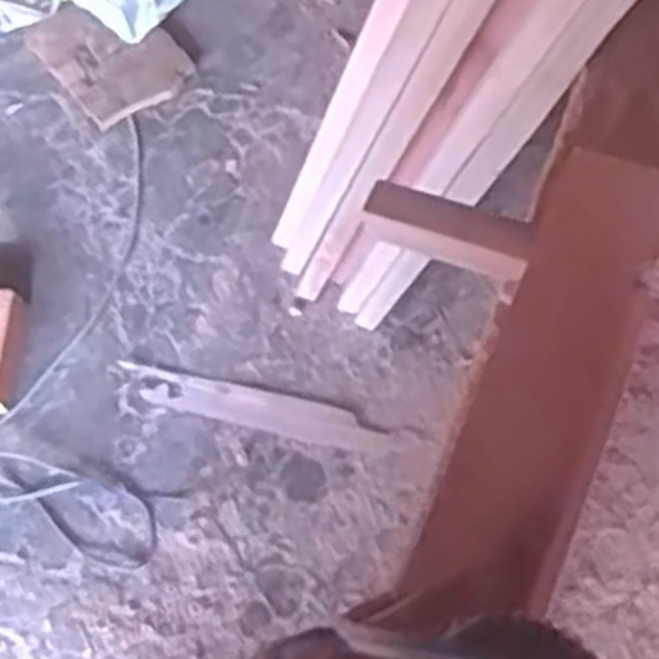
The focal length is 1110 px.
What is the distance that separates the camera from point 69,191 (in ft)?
5.362

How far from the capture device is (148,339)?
59.99 inches

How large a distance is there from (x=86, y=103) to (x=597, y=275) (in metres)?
1.208

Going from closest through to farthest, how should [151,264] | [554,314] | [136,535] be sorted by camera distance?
[554,314], [136,535], [151,264]

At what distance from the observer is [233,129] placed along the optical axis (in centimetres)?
165.4

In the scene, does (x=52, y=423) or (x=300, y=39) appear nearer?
(x=52, y=423)

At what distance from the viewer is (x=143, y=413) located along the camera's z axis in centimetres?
148.2

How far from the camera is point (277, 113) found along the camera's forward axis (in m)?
1.674

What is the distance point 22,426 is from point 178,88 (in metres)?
0.563

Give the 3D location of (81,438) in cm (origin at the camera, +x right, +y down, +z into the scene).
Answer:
(-32.4, 14.2, 147.3)

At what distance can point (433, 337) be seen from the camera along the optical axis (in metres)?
1.497

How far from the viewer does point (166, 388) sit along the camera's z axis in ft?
4.897

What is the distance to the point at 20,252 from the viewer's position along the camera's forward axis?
161.1cm

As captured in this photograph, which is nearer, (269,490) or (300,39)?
(269,490)

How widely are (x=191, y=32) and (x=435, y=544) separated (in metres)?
1.294

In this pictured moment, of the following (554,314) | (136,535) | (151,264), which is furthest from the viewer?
(151,264)

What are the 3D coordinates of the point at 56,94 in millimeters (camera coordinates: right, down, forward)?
(-416, -359, 1701)

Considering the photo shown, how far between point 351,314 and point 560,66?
2.292 feet

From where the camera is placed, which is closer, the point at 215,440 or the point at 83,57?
the point at 215,440

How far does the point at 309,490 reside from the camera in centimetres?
142.7

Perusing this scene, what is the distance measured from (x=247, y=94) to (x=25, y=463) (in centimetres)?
63.3

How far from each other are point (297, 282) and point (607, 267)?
871mm

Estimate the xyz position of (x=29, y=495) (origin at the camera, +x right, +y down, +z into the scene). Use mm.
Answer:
(-384, 212, 1449)
